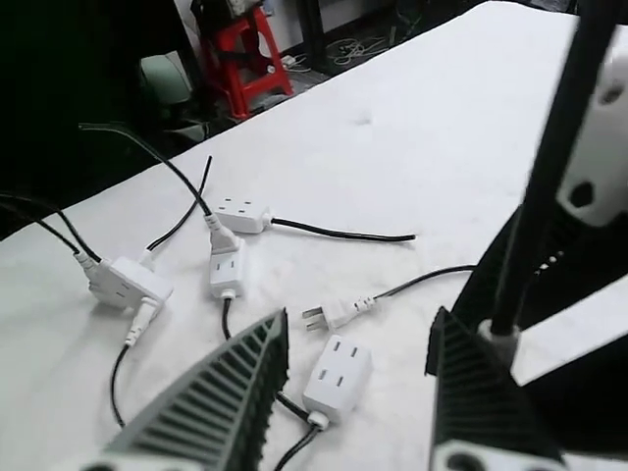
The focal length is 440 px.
farther from viewpoint point (531,151) vs point (369,383) = point (531,151)
range to point (159,318) (inches) = 14.0
point (42,417) distance from viewpoint (inches) = 12.1
farthest of point (479,293) and point (272,286) = point (272,286)
point (52,314) z-depth (inches) = 14.9
